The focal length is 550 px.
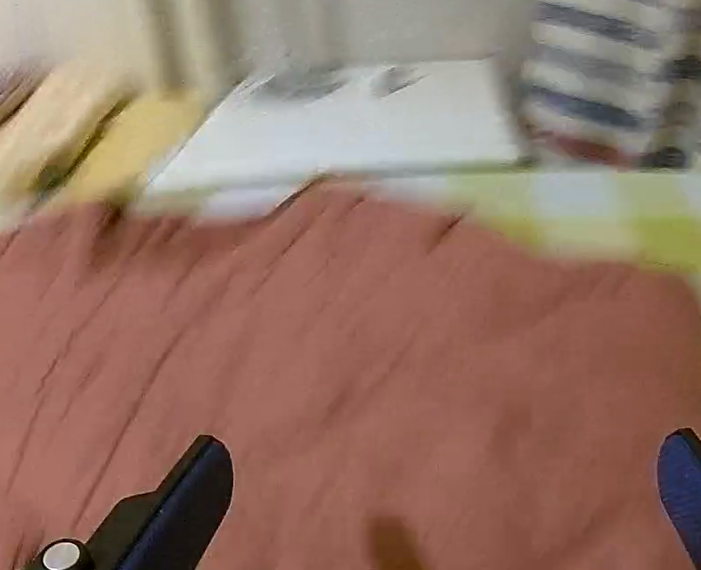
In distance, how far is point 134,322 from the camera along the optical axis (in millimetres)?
344

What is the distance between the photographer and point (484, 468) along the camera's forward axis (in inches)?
8.64

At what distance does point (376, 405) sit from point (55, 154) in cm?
86.7

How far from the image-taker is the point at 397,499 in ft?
0.717

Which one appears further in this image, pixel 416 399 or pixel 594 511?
pixel 416 399

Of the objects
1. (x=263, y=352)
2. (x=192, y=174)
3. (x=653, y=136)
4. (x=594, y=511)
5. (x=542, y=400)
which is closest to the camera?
(x=594, y=511)

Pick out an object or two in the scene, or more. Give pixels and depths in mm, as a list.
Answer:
- coat (233, 399): 280 mm
- striped curtain (652, 60): 549 mm

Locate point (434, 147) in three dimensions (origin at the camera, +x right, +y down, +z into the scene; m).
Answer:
(0.117, -0.197, 0.770)

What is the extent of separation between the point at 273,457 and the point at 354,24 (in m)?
0.983

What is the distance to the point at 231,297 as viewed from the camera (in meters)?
0.343

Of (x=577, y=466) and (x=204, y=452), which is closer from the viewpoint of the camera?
(x=204, y=452)

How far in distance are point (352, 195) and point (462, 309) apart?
0.140m

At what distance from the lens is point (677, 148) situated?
60.1cm

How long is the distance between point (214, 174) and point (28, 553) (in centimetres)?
66.4

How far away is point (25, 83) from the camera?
3.141 feet

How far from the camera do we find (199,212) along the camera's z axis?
0.431 meters

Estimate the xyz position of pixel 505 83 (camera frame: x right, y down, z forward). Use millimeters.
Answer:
(309, -421, 1060)

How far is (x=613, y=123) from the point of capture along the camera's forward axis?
0.716 metres
